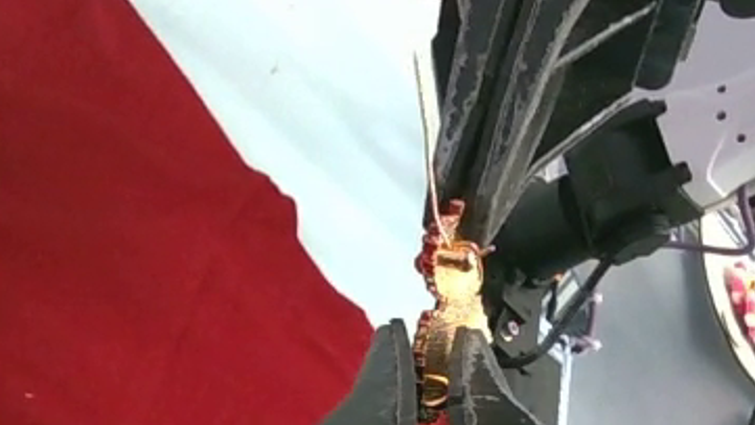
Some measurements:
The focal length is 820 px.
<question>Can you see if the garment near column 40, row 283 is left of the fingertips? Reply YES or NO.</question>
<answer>YES</answer>
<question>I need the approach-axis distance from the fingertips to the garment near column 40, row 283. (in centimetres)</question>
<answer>~11.0 cm</answer>
